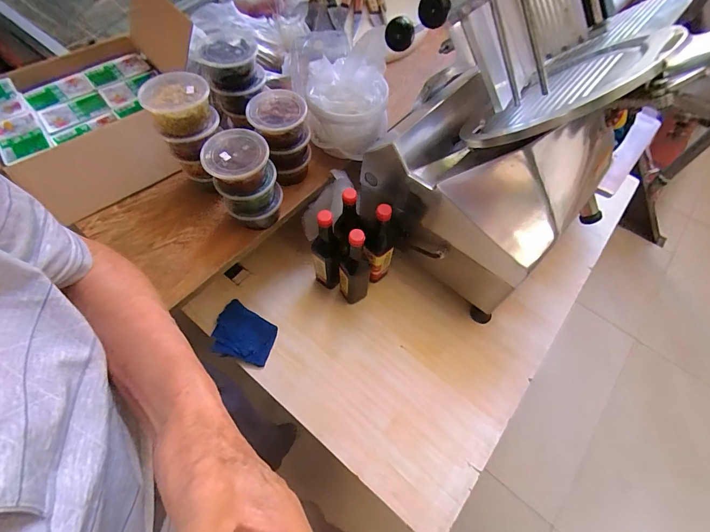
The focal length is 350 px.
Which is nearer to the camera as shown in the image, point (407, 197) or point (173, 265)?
point (173, 265)

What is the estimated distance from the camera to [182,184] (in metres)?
0.773

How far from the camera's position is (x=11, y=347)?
0.654ft

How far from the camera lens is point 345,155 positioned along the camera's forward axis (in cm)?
81.0

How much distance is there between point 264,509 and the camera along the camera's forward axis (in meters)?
0.175

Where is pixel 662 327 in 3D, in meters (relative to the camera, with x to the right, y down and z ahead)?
(1.440, 0.287, 1.620)

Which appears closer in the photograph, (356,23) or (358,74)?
(358,74)

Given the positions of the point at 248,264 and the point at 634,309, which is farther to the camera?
the point at 634,309

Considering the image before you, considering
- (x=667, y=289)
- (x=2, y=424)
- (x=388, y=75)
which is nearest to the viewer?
(x=2, y=424)

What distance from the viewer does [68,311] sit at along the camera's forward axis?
0.226 metres

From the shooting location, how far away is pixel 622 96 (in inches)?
17.64

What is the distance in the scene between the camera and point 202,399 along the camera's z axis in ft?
0.711

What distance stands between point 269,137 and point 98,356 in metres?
0.544

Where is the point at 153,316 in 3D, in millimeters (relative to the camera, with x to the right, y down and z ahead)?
(-163, 41, 280)

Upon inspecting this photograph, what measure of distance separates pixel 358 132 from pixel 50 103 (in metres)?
0.774

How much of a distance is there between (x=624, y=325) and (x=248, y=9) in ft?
6.678

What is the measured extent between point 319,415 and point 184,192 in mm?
572

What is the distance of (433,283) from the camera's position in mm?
863

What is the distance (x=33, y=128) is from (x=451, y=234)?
3.038ft

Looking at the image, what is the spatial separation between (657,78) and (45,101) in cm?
124.3

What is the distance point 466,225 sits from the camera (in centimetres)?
67.7

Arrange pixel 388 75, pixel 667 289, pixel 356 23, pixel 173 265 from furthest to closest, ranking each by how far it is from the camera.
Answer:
pixel 667 289 → pixel 356 23 → pixel 388 75 → pixel 173 265

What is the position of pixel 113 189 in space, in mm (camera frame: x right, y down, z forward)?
(-651, -205, 932)
